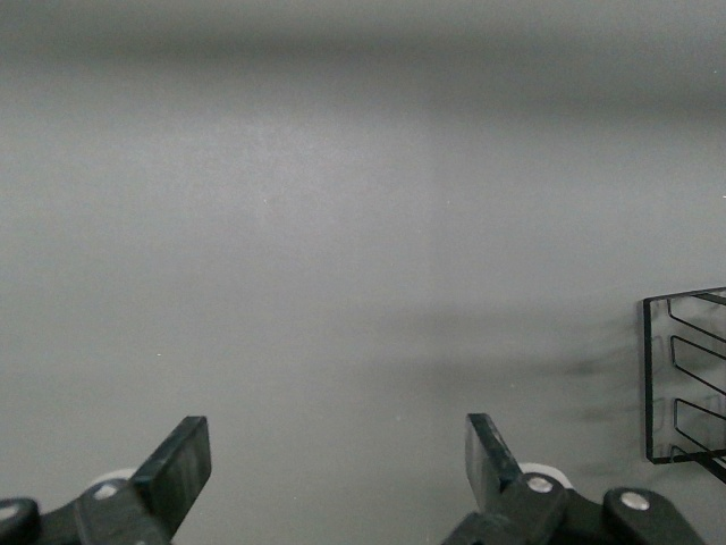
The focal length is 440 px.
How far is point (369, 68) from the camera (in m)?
0.53
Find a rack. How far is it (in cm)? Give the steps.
Pixel: (684, 337)
Edges: (684, 293), (684, 461)
Span in pixels = 461 − 293 = 168 px
True span ≈ 22.9 cm
Distance from the camera = focal length × true span ÷ span in pixels = 440 × 22.9 ÷ 168 = 60.0 cm
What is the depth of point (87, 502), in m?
0.10
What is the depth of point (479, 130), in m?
0.54
